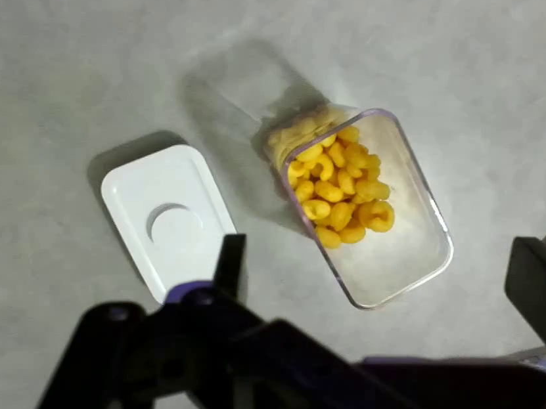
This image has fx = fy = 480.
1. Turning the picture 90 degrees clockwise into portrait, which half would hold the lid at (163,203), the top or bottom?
top
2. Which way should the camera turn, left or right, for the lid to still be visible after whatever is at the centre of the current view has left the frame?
left
